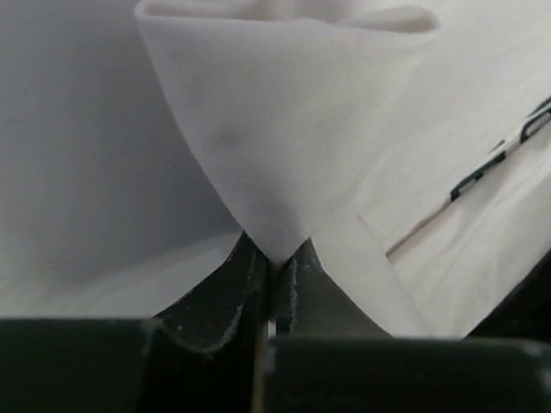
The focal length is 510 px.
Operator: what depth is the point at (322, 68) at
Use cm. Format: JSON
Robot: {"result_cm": 11.6}
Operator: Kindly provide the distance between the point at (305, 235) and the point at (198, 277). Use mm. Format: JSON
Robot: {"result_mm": 40}
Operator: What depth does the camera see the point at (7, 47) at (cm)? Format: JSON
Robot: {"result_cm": 9.8}
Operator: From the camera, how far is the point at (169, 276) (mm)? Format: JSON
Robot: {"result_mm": 150}
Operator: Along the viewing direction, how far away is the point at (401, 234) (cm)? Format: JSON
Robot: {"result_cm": 19.5}
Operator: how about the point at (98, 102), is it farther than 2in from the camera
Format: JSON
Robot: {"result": true}
